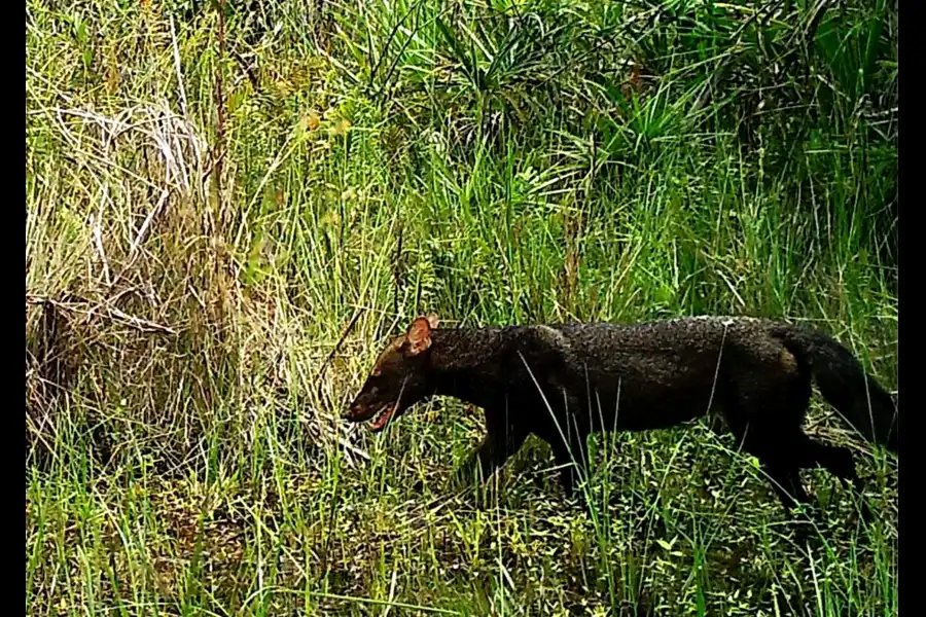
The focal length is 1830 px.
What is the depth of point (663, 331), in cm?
322.7
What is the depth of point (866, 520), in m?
3.138
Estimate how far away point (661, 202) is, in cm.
366.4
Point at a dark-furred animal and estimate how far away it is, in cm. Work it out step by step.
Pixel: (634, 389)
Edges: (370, 372), (893, 401)
Size in the image = √((893 − 370)² + (401 − 372)²) = 524 px
Actual size ≈ 92.0 cm
Distance from the camera = focal length × actual size ÷ size in the image = 1830 × 92.0 ÷ 524 = 321.3 cm
